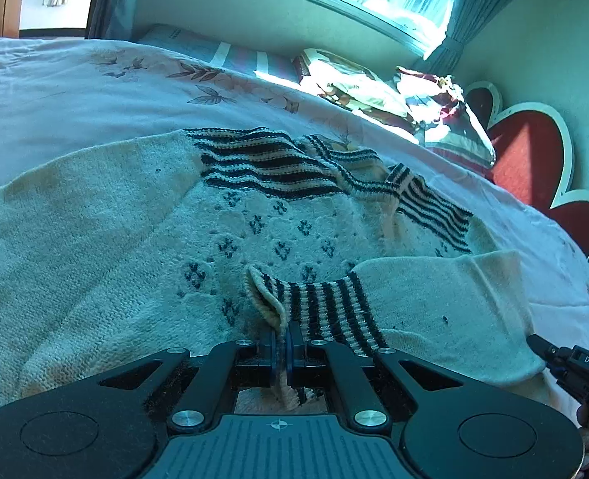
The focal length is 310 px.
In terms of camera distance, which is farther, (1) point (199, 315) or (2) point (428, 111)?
(2) point (428, 111)

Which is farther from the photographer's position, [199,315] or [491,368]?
[491,368]

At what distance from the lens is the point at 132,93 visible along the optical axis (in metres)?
0.256

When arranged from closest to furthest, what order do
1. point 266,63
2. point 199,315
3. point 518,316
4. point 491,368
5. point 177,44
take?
point 199,315
point 491,368
point 518,316
point 177,44
point 266,63

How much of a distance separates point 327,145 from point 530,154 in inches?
64.63

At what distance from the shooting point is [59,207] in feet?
0.480

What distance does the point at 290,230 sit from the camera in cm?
21.4

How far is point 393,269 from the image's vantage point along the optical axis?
0.730 ft

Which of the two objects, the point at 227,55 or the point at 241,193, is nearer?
the point at 241,193

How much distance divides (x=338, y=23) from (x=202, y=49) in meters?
0.824

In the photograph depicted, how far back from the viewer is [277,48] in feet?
5.132

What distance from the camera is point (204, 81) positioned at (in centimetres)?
31.7

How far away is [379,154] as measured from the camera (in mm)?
379

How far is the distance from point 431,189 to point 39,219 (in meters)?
0.406

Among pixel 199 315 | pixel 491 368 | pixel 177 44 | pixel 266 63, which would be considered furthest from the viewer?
pixel 266 63

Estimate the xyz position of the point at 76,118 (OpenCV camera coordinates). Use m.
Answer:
(-0.184, -0.107, 0.203)

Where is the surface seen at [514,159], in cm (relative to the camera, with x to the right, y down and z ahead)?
(125.9, -46.9, 140.7)

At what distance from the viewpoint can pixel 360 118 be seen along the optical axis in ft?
1.296

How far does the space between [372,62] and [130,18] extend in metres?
1.449

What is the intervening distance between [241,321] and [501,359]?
9.21 inches

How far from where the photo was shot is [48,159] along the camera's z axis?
165 millimetres

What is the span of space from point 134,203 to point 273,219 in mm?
93

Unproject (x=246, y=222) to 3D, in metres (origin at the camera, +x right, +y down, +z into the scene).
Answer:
(-0.031, -0.011, 0.199)
